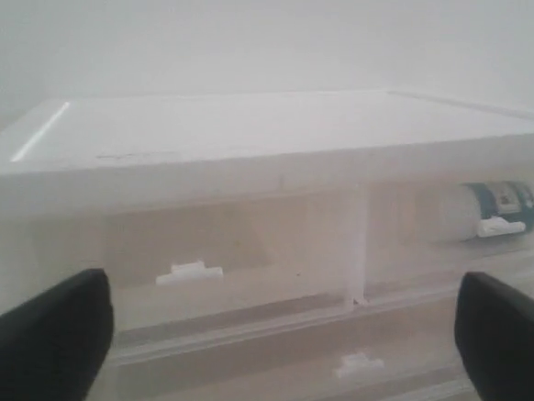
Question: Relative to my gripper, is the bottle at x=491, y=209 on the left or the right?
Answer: My answer: right.

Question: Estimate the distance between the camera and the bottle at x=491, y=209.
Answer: I'd estimate 29 centimetres.

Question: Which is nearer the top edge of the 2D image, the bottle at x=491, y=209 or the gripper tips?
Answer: The bottle at x=491, y=209 is closer to the top edge than the gripper tips.

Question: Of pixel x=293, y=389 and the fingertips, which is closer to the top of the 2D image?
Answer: The fingertips are closer to the top edge than pixel x=293, y=389.

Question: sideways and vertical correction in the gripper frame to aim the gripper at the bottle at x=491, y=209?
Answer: The gripper should go 13 centimetres right and 4 centimetres down.

